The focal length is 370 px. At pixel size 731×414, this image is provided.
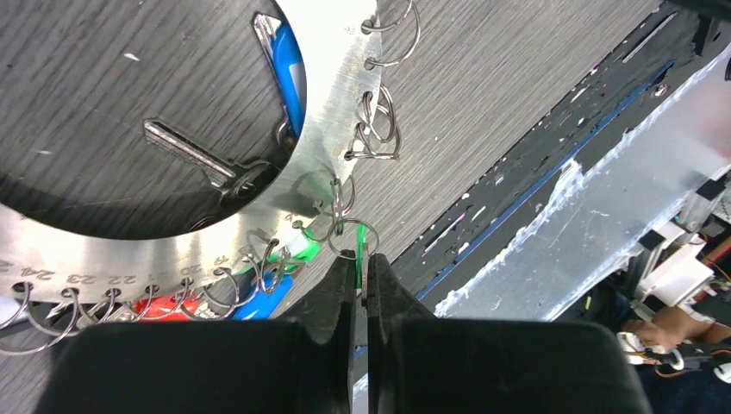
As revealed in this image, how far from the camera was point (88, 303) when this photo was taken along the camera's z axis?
12.1cm

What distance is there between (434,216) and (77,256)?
0.559 ft

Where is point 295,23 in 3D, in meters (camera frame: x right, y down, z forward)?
(-0.019, -0.051, 0.102)

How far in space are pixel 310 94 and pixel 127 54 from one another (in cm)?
4.9

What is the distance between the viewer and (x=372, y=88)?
0.417 feet

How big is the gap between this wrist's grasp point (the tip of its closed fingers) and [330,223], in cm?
2.2

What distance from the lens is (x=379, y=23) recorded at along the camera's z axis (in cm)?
12.2

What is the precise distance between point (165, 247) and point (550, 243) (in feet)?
1.126

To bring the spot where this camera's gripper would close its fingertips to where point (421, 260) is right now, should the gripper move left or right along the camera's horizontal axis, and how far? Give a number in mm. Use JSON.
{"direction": "right", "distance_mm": 40}

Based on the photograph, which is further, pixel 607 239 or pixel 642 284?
pixel 642 284

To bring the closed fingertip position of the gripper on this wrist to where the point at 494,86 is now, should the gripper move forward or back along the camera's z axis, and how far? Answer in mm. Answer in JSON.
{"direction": "forward", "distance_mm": 24}

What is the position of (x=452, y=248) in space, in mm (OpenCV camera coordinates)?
(62, 28, 262)

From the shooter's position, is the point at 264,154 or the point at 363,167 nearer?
the point at 264,154

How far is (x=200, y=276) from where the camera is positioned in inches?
5.54

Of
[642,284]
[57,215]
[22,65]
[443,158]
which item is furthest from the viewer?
[642,284]

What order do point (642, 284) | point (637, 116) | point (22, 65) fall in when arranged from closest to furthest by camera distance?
point (22, 65) → point (637, 116) → point (642, 284)

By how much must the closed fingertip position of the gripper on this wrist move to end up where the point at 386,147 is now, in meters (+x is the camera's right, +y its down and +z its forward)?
(0.012, -0.045, 0.011)

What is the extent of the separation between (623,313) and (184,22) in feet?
3.379

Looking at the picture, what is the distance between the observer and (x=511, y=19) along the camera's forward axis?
0.151m

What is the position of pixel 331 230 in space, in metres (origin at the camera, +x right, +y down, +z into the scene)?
(-0.015, 0.009, 0.163)

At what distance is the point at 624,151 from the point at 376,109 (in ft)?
0.886

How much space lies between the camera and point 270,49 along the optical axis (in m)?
0.107

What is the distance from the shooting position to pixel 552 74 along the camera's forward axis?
19.0cm

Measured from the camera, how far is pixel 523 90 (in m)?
0.186

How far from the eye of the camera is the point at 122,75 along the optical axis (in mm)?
94

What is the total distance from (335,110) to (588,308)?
0.925 metres
